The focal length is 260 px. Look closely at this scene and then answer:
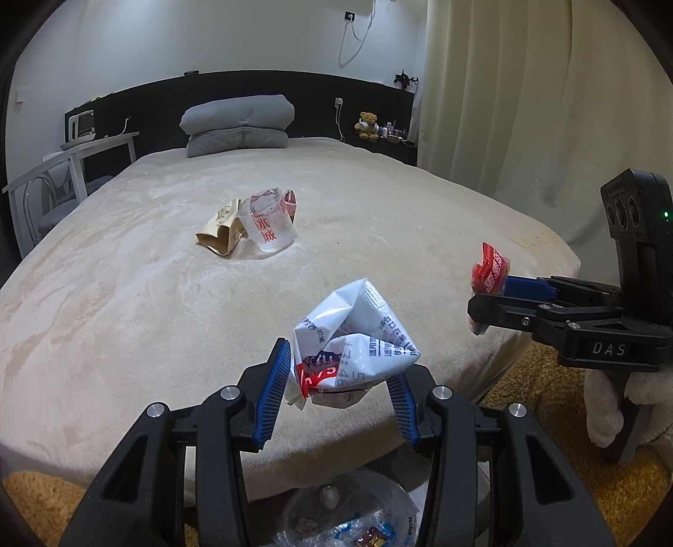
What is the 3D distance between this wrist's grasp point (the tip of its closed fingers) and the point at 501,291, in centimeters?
11.8

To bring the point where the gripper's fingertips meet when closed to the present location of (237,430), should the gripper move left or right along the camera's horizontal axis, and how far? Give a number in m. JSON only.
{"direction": "left", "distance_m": 0.030}

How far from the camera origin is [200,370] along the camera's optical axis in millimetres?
196

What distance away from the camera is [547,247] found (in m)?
0.48

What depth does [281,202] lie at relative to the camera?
33.8cm

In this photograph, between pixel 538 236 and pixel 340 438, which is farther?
pixel 538 236

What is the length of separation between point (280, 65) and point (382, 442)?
7.362 ft

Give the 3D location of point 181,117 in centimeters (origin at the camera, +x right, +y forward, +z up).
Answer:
(-112.1, 133.3, 116.7)

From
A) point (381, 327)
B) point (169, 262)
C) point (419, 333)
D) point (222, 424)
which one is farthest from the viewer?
point (169, 262)

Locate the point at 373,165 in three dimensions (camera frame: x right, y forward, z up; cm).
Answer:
(14.4, 96.1, 45.8)

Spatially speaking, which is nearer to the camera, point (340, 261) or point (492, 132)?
point (340, 261)

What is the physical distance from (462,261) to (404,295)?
0.15 metres

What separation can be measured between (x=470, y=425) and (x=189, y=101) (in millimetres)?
2113

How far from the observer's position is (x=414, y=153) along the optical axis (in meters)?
2.01

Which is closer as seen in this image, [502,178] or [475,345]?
[475,345]

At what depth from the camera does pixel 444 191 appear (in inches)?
29.23

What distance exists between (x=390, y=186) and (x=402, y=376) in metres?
0.70

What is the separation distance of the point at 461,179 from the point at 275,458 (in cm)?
203.5

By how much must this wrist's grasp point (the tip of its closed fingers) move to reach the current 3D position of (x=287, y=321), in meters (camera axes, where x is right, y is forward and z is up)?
(-0.049, 0.122, -0.006)

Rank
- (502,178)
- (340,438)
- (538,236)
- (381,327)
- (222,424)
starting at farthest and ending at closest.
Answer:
(502,178) > (538,236) > (340,438) > (381,327) > (222,424)

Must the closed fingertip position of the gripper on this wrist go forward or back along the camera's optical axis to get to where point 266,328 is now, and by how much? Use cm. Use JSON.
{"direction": "forward", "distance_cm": 11.2}

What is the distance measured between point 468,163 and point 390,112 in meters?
0.94

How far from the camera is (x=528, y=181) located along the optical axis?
3.424 feet

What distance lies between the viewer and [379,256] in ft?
1.18

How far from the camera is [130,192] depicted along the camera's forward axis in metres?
0.60

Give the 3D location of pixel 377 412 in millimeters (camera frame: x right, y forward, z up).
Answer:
(36, 214, -120)

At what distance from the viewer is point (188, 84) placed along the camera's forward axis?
1.22 metres
